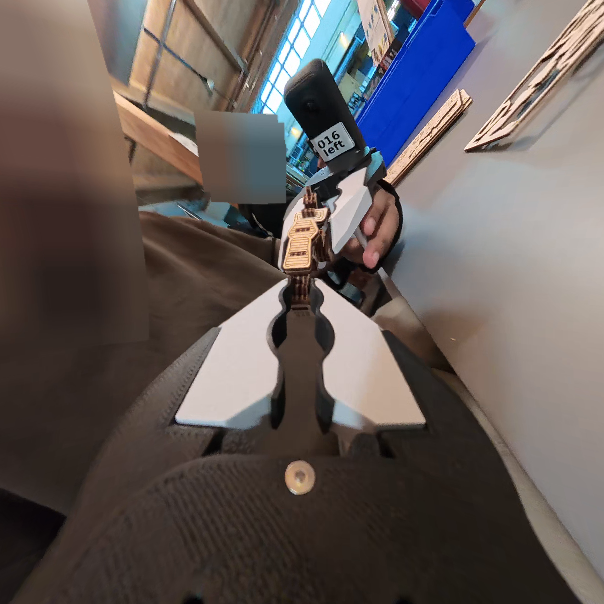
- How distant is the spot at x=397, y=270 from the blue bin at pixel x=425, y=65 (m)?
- 0.489 m
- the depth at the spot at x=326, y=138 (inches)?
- 10.2 in
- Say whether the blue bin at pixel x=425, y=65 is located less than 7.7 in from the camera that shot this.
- no
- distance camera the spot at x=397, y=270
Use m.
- 0.269 m
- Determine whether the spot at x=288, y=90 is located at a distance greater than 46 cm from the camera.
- no
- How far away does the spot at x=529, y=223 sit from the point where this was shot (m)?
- 0.154 m
